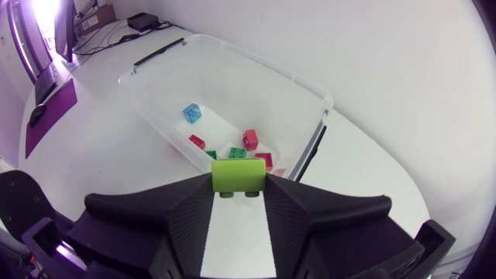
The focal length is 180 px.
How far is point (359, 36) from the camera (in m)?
0.298
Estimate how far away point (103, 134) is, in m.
0.358
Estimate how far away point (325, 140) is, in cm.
39.7
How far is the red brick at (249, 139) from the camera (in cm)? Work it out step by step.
True size ≈ 4.4 cm
Endpoints: (247, 129), (252, 150)
Size in the image = √((252 - 247)² + (150 - 129)²) = 22 px
Distance from the camera = focal length · true size / size in the image = 180 · 4.4 / 22 = 36.0 cm
